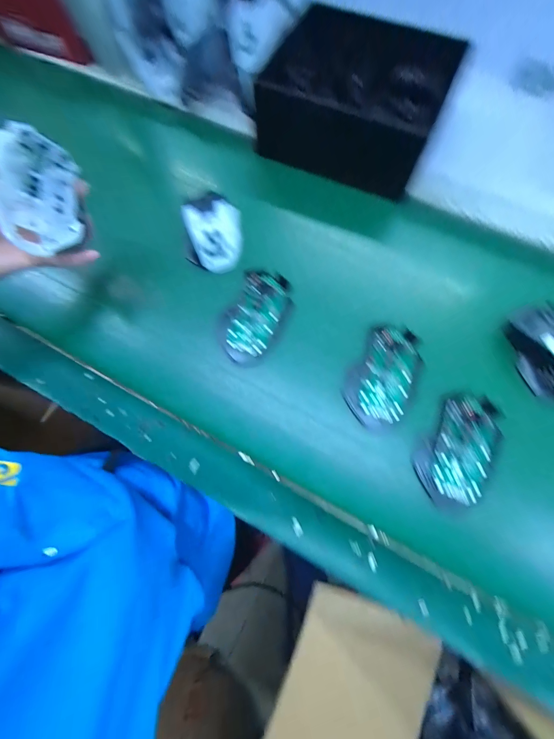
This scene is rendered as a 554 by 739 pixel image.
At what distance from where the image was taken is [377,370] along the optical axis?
31.6 cm

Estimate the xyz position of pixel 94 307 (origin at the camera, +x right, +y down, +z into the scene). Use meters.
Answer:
(-0.247, -0.084, 0.386)

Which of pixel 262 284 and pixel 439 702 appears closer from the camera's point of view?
pixel 262 284

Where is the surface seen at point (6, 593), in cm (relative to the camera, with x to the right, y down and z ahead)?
(-16.0, 13.3, 16.9)

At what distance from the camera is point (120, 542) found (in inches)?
9.03

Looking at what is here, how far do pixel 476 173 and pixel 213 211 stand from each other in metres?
0.373

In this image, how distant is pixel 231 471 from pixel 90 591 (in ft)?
0.461

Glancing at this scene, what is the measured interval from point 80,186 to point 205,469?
0.336 m

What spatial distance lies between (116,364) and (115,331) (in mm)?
61

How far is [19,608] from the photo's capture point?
0.546ft

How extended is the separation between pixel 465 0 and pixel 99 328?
51.61 inches

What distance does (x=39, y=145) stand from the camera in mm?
291

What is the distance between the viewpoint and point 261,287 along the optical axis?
34.4cm

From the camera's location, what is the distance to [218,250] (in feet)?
1.179

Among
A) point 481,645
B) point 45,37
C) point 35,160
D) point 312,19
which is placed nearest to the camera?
point 481,645

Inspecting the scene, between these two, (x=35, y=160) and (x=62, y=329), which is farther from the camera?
(x=62, y=329)

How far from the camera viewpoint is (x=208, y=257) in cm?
36.0

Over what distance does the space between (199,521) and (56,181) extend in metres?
0.430

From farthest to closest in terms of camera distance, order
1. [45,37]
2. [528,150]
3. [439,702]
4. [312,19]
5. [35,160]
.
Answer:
[45,37]
[439,702]
[528,150]
[312,19]
[35,160]

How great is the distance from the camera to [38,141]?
286mm

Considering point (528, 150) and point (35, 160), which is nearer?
point (35, 160)

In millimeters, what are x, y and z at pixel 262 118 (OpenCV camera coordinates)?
(-19, -323, 367)

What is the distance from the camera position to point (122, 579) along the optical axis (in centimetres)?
21.0
